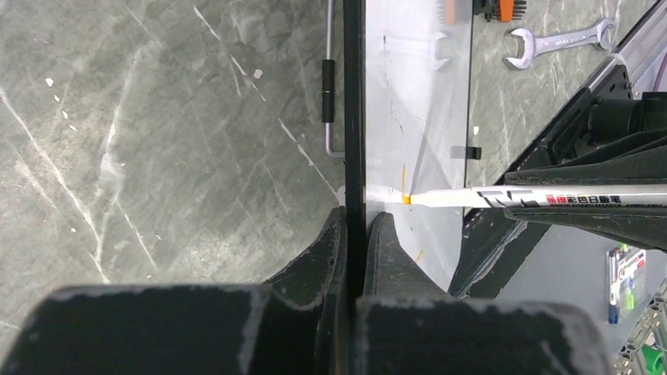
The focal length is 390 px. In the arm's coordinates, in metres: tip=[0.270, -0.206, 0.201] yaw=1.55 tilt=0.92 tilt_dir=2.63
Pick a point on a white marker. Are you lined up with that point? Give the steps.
White marker: pixel (642, 195)
Where the gripper would land if it went straight down: (248, 173)
Gap right in the image ≈ 0.095 m
Gap up in the image ≈ 0.010 m (as if seen from straight overhead; perspective puts the point's pixel below the landing spot)
Image right, in the arm's axes = (cos(yaw), sin(yaw)) = (cos(1.55), sin(1.55)) = (0.021, 1.000)
Image up, in the arm's axes = (-sin(yaw), cos(yaw)) = (-1.000, 0.021)
Move = gap right × image right + gap up × image up = 0.095 × (0.021, 1.000) + 0.010 × (-1.000, 0.021) = (-0.008, 0.095) m
New position = tip + move = (0.270, -0.206) + (-0.008, 0.095) = (0.262, -0.111) m
Distance to move = √((-0.008)² + 0.095²) = 0.095 m
Lined up (within 0.02 m)? 0.095 ≥ 0.02, so no
